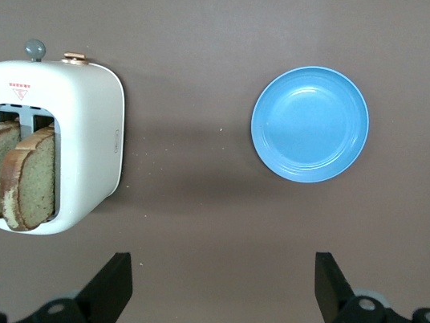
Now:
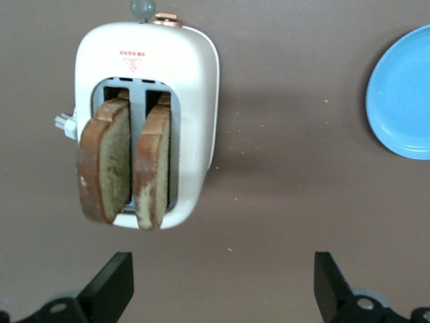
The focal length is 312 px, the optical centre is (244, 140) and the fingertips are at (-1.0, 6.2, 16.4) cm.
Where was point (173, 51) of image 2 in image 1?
[54, 84]
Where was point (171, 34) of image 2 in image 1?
[54, 72]
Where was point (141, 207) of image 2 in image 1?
[6, 209]
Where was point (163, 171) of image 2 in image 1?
[44, 182]
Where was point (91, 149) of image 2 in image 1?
out of view
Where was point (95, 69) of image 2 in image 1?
out of view
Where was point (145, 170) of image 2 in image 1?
[9, 177]
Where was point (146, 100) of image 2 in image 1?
[34, 123]
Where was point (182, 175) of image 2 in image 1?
[63, 187]
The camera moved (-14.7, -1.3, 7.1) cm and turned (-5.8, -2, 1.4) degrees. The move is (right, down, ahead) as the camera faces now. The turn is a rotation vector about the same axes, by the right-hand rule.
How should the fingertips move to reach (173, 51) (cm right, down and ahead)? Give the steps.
Match in image 1: (54, 84)
Lens distortion: small
Without the rotation = (54, 84) rotated by (5.8, 2, -1.4) degrees = (63, 57)
Disparity in x = 63 − 173 = -110 px
Pixels from centre = 63 − 244 = -181 px
Depth = (focal length × move right − pixels from centre × move ahead) ÷ disparity = (312 × (-14.7) − (-181) × 7.1) ÷ (-110) = (-4586.4 − (-1285.1)) ÷ (-110) = -3301.3 ÷ (-110) = 30.0 cm
Right of the camera = (x − centre x) × depth ÷ focal length = (173 − 244) × 30.0 ÷ 312 = -6.8 cm
Down from the camera = (y − centre y) × depth ÷ focal length = (51 − 140) × 30.0 ÷ 312 = -8.6 cm
From the fingertips = (right, down, depth) − fingertips = (-6.8, -8.6, 30.0) − (-1.0, 6.2, 16.4) = (-5.8, -14.8, 13.6) cm
Between the fingers? no
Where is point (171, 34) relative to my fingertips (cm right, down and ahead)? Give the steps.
Match in image 1: (54, 72)
Lens distortion: small
Without the rotation = (54, 72) rotated by (5.8, 2, -1.4) degrees = (62, 44)
Disparity in x = 62 − 171 = -109 px
Pixels from centre = 62 − 244 = -182 px
Depth = (focal length × move right − pixels from centre × move ahead) ÷ disparity = (312 × (-14.7) − (-182) × 7.1) ÷ (-109) = (-4586.4 − (-1292.2)) ÷ (-109) = -3294.2 ÷ (-109) = 30.2 cm
Right of the camera = (x − centre x) × depth ÷ focal length = (171 − 244) × 30.2 ÷ 312 = -7.1 cm
Down from the camera = (y − centre y) × depth ÷ focal length = (34 − 140) × 30.2 ÷ 312 = -10.3 cm
From the fingertips = (right, down, depth) − fingertips = (-7.1, -10.3, 30.2) − (-1.0, 6.2, 16.4) = (-6.1, -16.5, 13.8) cm
Between the fingers? no
